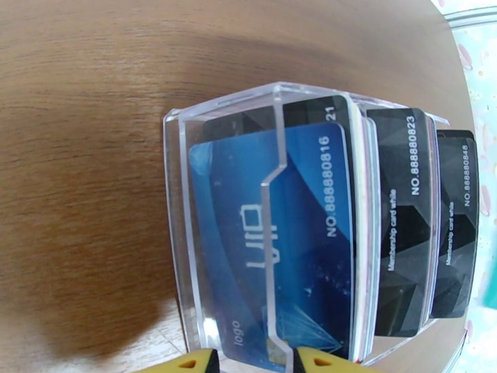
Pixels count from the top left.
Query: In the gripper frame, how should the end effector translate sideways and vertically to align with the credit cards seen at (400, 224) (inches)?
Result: Right: 1.7 inches, up: 1.7 inches.
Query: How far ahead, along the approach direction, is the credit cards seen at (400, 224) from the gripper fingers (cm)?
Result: Roughly 1.3 centimetres.
